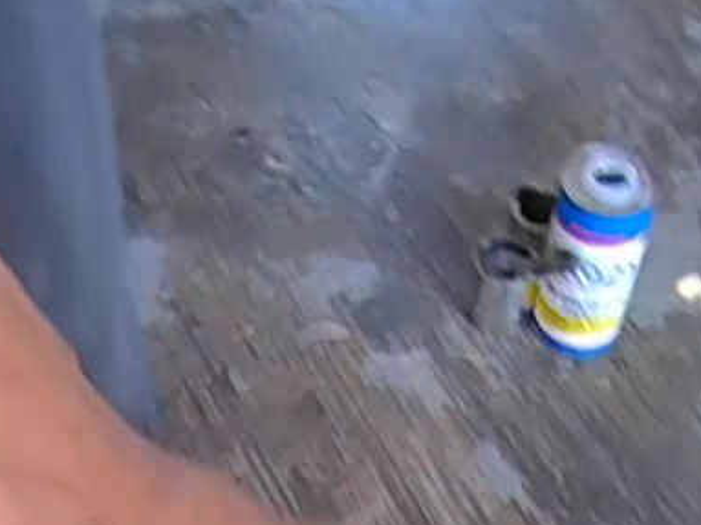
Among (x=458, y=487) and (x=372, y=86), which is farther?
(x=372, y=86)

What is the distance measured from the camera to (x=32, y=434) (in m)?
0.222

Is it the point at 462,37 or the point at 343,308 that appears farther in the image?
the point at 462,37

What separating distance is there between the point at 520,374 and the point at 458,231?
0.608 feet

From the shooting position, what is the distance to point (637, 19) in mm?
1364

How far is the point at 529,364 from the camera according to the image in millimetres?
1029

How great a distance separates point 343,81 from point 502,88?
188 mm

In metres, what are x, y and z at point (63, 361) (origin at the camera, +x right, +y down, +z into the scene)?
(-0.063, 0.022, 0.244)

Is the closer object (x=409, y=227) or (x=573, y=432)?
(x=573, y=432)

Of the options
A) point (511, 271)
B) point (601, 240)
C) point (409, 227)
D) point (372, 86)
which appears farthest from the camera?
point (372, 86)

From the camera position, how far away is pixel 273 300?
3.566 feet

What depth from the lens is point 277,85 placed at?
4.246 feet

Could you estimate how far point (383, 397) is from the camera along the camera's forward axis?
101.6 centimetres

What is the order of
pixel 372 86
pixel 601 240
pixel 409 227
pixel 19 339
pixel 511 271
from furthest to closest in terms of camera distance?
1. pixel 372 86
2. pixel 409 227
3. pixel 511 271
4. pixel 601 240
5. pixel 19 339

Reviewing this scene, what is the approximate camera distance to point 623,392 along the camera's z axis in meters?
1.012

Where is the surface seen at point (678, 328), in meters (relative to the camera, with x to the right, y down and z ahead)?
(0.319, 0.064, 1.057)

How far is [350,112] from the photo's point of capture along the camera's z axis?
1.263 meters

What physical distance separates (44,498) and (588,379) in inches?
33.49

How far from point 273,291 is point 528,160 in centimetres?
31.5

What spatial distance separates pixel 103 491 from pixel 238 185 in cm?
95.7

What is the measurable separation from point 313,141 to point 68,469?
1.012 meters

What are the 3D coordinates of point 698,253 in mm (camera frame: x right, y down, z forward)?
(358, -9, 1116)

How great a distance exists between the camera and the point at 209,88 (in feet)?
4.191
